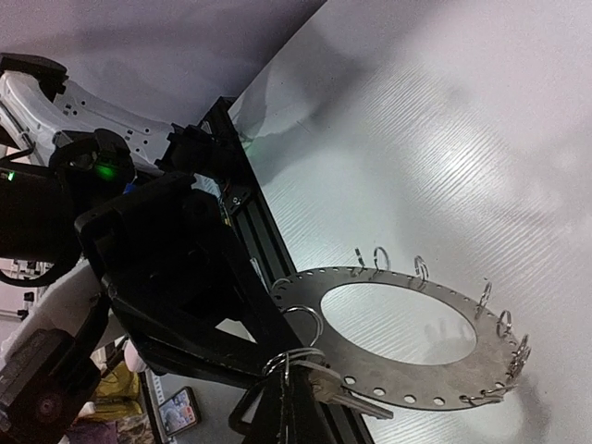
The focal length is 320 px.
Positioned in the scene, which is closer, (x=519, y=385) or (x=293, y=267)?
(x=519, y=385)

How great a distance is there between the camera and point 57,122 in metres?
0.249

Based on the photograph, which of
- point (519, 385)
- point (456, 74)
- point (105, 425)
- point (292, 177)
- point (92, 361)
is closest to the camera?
point (92, 361)

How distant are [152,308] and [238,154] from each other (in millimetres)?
497

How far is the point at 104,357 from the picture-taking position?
83.4cm

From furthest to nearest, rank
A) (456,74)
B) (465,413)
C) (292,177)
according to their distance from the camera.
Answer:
1. (292,177)
2. (456,74)
3. (465,413)

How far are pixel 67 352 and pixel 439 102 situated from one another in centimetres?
41.9

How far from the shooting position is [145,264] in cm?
13.1

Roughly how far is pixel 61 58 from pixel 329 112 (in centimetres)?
54.5

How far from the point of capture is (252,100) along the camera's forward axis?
1.987 ft

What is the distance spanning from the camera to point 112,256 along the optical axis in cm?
12.8

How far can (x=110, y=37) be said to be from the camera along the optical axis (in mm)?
483

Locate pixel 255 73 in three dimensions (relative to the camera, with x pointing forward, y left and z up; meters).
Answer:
(0.676, 0.074, 0.342)

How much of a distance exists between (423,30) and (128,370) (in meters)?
3.166

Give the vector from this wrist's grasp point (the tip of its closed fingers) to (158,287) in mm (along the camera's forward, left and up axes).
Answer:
(33, 56, 24)

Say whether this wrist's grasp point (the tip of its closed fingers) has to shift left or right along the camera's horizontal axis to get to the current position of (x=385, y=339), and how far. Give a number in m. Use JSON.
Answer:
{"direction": "right", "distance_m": 0.109}

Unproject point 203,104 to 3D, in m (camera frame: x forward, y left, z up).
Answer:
(0.694, 0.199, 0.277)

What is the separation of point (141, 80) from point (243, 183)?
0.337 metres

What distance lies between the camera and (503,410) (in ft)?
0.723

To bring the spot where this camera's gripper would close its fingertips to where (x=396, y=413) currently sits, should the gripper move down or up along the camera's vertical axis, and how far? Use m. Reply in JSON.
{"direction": "down", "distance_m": 0.160}

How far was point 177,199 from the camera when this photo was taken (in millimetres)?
143

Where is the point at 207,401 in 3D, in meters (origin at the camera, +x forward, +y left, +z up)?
(0.500, 0.145, -0.327)

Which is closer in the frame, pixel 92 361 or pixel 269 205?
pixel 92 361

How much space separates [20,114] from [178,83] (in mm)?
414

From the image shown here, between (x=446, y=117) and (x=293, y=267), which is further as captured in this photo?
(x=293, y=267)

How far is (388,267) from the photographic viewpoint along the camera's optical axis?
347mm

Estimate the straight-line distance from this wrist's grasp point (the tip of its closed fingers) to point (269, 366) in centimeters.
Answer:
1.2
